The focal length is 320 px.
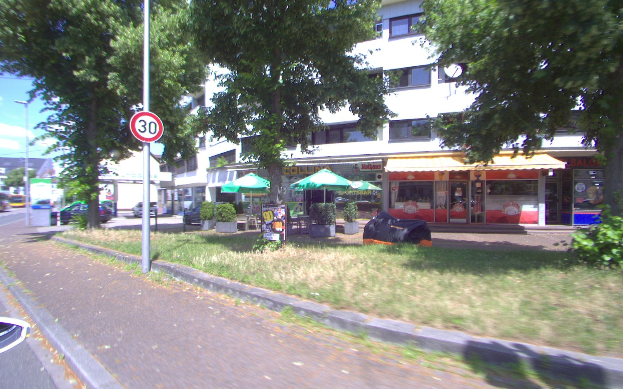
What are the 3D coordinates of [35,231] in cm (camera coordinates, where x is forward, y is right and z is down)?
(1670, -1450, 156)

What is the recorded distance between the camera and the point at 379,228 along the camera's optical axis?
9428mm

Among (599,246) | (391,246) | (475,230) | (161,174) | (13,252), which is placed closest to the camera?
(599,246)

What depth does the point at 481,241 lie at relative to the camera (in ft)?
38.7

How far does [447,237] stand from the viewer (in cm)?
1311

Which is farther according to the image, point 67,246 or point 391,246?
point 67,246

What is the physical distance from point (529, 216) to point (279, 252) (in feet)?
44.3

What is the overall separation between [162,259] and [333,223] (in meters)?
7.52

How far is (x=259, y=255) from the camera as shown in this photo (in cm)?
744

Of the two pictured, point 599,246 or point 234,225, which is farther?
point 234,225

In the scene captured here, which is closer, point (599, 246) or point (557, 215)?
point (599, 246)

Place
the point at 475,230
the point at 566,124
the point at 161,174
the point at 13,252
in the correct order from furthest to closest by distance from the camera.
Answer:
the point at 161,174 → the point at 475,230 → the point at 13,252 → the point at 566,124

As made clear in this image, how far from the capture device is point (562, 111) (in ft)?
21.5

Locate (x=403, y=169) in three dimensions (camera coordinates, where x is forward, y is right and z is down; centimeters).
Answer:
(1412, 405, -133)

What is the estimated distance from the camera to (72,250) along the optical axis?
31.2 feet

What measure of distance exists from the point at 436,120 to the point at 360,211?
1183 cm

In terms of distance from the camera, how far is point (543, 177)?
14980 millimetres

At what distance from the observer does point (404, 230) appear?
9049mm

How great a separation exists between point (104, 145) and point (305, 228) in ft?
34.4

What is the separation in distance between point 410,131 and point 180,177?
23460 millimetres

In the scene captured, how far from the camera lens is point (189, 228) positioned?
17.3 metres

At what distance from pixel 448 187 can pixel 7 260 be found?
55.3 ft

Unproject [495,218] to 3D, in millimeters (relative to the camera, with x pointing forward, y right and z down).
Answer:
(15459, 8935, 860)
